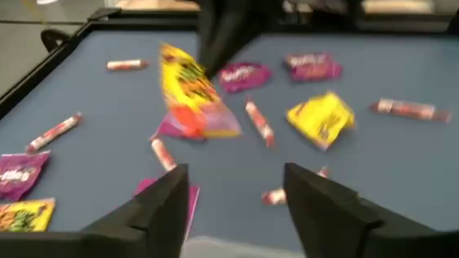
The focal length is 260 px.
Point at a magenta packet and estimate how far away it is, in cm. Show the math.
Pixel: (244, 76)
Edges: (220, 77), (268, 77)
Size in the image = 268 - 220 = 48 px
Real size ≈ 7.8 cm
Depth = focal length × real size / size in the image = 260 × 7.8 / 48 = 42.2 cm
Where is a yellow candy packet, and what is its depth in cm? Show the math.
Pixel: (320, 115)
Edges: (302, 133), (342, 100)
Size in the image = √((342 - 302)² + (133 - 100)²) = 52 px
Real size ≈ 6.4 cm
Depth = focal length × real size / size in the image = 260 × 6.4 / 52 = 32.0 cm
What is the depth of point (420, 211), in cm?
25.6
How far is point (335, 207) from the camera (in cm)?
6.9
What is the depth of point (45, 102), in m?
0.44
